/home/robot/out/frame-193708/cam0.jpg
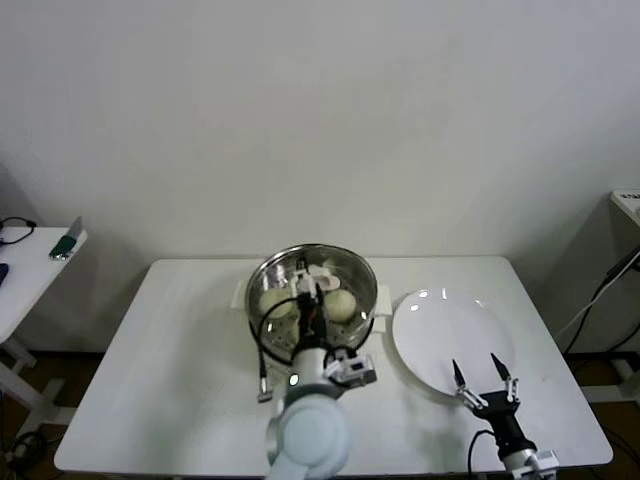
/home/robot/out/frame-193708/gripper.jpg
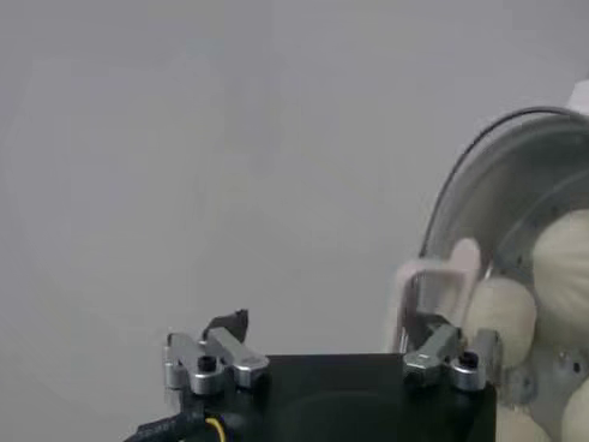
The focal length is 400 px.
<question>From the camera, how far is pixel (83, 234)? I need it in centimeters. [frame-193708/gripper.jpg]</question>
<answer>I'd say 55.4 centimetres.</answer>
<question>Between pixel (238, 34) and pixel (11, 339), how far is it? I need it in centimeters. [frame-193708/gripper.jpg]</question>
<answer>Roughly 53.9 centimetres in a straight line.</answer>
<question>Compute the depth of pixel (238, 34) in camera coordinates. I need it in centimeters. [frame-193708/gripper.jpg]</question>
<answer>I'd say 50.2 centimetres.</answer>
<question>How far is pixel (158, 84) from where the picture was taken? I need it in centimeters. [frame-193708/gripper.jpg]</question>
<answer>Pixel (158, 84) sits about 51.8 centimetres away.</answer>
